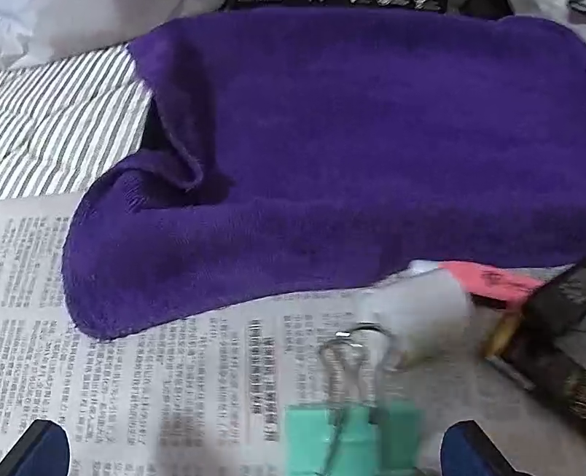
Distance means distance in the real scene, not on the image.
Q: Distance of pixel x=536, y=251 relative to pixel x=279, y=207? Use a full sentence.
A: The segment joining pixel x=279, y=207 and pixel x=536, y=251 has a length of 11.5 centimetres.
Q: Order pixel x=212, y=38 and pixel x=548, y=232 by distance to the camera: which is closest? Use a full sentence.
A: In the depth comparison of pixel x=212, y=38 and pixel x=548, y=232, the closer one is pixel x=548, y=232.
Q: So how far away from us is pixel x=352, y=236 in this picture? Use a full sentence.
A: Along the camera's viewing axis, pixel x=352, y=236 is 16.3 centimetres out.
Q: What's the distance from my viewpoint to pixel x=351, y=162? Use a full sentence.
A: The camera depth at pixel x=351, y=162 is 22.5 centimetres.
Q: Please tell me the depth of pixel x=536, y=251 as seen from the camera. Use a full sentence.
A: Seen from the camera, pixel x=536, y=251 lies at a depth of 17.7 centimetres.
Q: How far does pixel x=212, y=38 sit from pixel x=227, y=264? Use a full sentence.
A: Pixel x=227, y=264 and pixel x=212, y=38 sit about 19.5 centimetres from each other.
Q: Compute the depth of pixel x=227, y=264 in camera coordinates. Use a full sentence.
A: From the look of it, pixel x=227, y=264 is 16.3 centimetres from the camera.
Q: What's the range from the camera to pixel x=279, y=207? Use a full sentence.
A: Seen from the camera, pixel x=279, y=207 lies at a depth of 15.7 centimetres.
